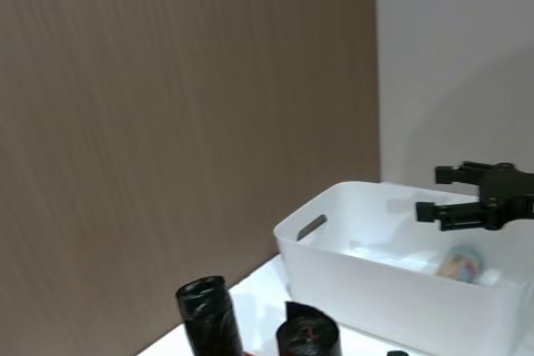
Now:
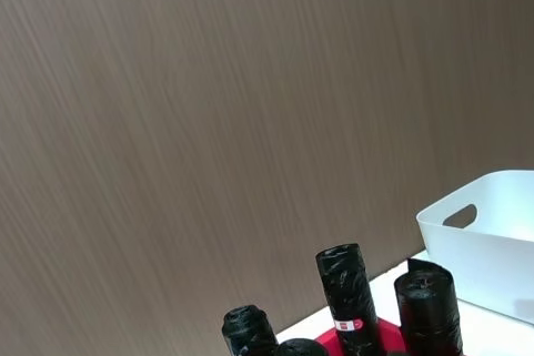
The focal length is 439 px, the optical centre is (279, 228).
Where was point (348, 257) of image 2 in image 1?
[214, 297]
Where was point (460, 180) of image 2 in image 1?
[307, 184]
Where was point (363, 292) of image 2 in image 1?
[231, 332]
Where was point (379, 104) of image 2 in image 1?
[232, 105]
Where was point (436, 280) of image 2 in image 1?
[322, 330]
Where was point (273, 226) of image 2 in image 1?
[113, 244]
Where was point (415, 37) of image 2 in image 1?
[270, 35]
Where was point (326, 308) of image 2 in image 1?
[176, 329]
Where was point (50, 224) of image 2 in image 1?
out of view
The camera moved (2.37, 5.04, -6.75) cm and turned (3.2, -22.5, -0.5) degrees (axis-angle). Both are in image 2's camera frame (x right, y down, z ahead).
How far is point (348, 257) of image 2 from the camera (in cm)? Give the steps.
In image 1: (214, 297)
Lens distortion: small
Without the rotation = (214, 297) rotated by (-3.2, 22.5, 0.5) degrees = (389, 324)
Disparity in y = 324 - 257 = 67 px
Pixels from centre = 324 - 228 = 96 px
Depth = (focal length × move down - pixels from centre × move ahead) / disparity = (439 × 5.04 - 96 × (-6.75)) / 67 = (2212.56 - (-648)) / 67 = 2860.56 / 67 = 42.7 cm
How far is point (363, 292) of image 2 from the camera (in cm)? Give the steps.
In image 1: (231, 332)
Lens distortion: small
Without the rotation = (231, 332) rotated by (-3.2, 22.5, 0.5) degrees = (407, 363)
Disparity in y = 363 - 292 = 71 px
Pixels from centre = 363 - 228 = 135 px
Depth = (focal length × move down - pixels from centre × move ahead) / disparity = (439 × 5.04 - 135 × (-6.75)) / 71 = (2212.56 - (-911.25)) / 71 = 3123.81 / 71 = 44.0 cm
